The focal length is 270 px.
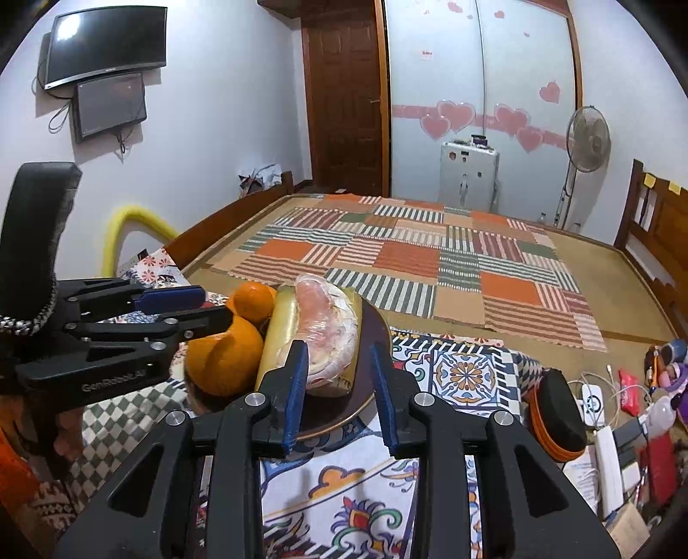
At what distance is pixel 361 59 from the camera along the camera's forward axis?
6.114ft

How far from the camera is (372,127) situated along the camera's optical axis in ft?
7.368

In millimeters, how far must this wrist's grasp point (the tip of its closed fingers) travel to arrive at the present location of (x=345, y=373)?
64

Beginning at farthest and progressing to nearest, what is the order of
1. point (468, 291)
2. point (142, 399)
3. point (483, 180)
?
point (483, 180) → point (468, 291) → point (142, 399)

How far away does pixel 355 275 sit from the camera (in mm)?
711

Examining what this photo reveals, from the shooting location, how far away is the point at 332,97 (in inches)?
86.57

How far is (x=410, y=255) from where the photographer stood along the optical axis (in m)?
0.780

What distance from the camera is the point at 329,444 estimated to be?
0.584 feet

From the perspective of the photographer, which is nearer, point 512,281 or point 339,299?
point 339,299

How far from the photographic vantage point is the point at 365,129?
228.1cm

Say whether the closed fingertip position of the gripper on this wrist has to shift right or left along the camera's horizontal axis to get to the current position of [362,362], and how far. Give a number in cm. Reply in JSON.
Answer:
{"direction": "right", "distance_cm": 2.2}

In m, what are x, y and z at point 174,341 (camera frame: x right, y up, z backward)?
(-0.085, -0.029, -0.120)

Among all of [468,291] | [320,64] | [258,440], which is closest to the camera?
[258,440]

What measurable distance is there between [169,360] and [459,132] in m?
2.090

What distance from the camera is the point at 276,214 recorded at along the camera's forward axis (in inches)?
44.99

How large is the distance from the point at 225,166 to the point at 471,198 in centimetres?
168.0

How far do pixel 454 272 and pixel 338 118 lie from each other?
2.325m

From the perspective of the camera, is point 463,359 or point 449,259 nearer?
point 463,359

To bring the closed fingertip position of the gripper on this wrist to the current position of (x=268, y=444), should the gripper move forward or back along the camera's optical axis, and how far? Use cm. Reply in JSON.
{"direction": "back", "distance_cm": 6.6}

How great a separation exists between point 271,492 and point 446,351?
204mm

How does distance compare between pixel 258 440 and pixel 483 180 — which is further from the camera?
pixel 483 180

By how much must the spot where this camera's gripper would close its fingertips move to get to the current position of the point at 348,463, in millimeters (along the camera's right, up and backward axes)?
(8, -94, -35)

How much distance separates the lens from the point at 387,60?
138.9 centimetres

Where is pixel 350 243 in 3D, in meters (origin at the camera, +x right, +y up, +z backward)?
(0.049, 0.137, -0.862)

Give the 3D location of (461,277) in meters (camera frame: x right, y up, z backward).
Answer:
(0.343, 0.021, -0.672)

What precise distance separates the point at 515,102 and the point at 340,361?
2135 mm

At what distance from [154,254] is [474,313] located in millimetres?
898
